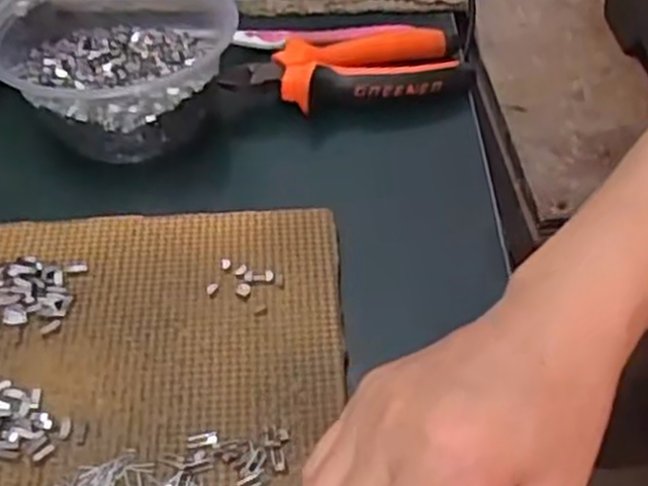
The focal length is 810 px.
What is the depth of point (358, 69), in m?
0.496
